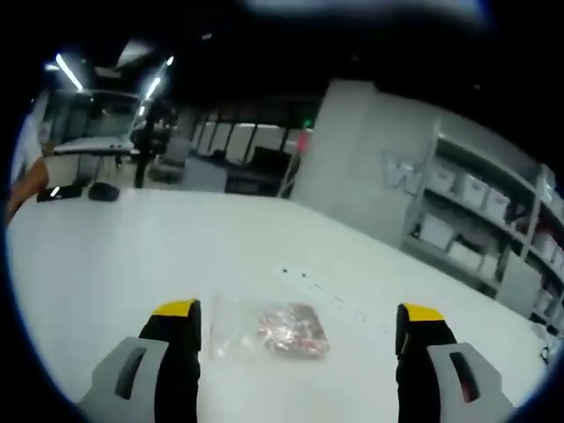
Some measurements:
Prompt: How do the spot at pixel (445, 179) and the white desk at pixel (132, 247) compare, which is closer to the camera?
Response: The white desk at pixel (132, 247)

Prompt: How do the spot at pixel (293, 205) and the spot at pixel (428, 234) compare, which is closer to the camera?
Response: The spot at pixel (293, 205)

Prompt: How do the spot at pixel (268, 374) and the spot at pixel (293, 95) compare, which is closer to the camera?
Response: The spot at pixel (268, 374)

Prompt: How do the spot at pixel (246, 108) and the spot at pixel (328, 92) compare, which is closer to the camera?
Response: The spot at pixel (328, 92)

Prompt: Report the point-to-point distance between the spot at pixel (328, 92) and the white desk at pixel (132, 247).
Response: 3.08 m

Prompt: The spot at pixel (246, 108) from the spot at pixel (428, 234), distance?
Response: 4.34 m

